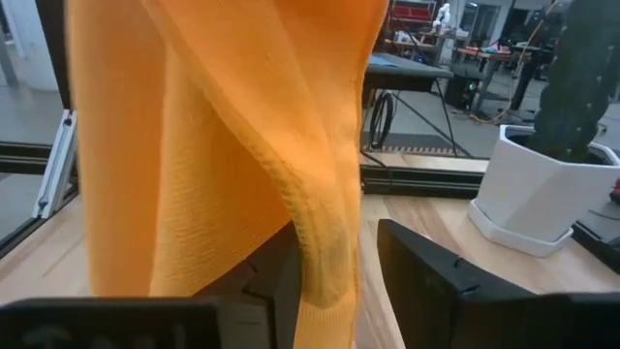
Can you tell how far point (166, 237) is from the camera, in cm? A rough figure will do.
11 cm from the camera.
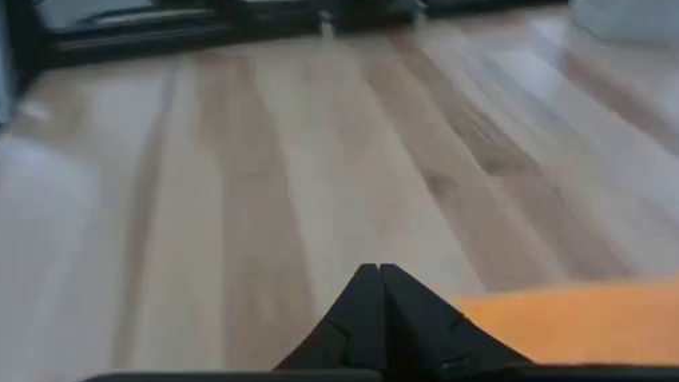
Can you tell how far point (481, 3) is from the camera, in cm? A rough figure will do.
52 cm from the camera.
